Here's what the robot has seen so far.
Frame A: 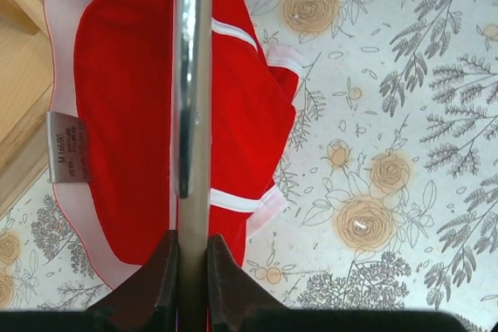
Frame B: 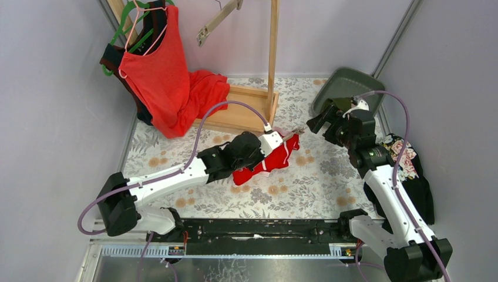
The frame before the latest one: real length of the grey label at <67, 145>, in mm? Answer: 32 millimetres
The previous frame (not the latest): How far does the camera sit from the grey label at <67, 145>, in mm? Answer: 175 millimetres
